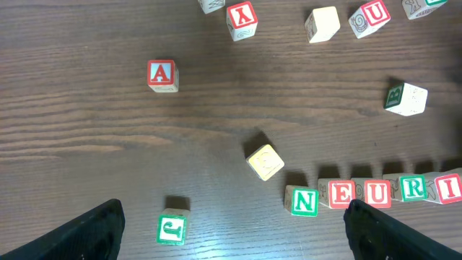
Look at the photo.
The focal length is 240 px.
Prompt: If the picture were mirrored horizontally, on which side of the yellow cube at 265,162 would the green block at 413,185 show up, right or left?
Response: Left

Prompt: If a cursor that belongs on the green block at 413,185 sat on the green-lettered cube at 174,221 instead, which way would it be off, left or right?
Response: Left

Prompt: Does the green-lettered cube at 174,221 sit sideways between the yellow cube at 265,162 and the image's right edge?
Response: No

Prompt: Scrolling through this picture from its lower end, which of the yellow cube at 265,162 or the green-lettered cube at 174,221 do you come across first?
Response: The green-lettered cube

